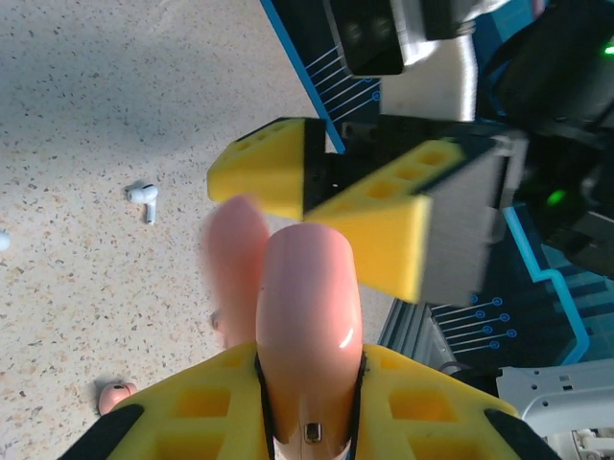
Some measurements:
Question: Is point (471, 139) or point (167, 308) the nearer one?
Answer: Point (471, 139) is closest.

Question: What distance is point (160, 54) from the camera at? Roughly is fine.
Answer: About 38 cm.

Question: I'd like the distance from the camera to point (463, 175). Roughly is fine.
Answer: Looks like 11 cm.

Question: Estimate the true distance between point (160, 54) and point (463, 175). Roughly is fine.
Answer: The distance is about 37 cm.

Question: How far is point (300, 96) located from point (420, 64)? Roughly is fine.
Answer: About 48 cm apart.

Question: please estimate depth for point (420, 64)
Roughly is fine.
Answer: Estimated at 17 cm.

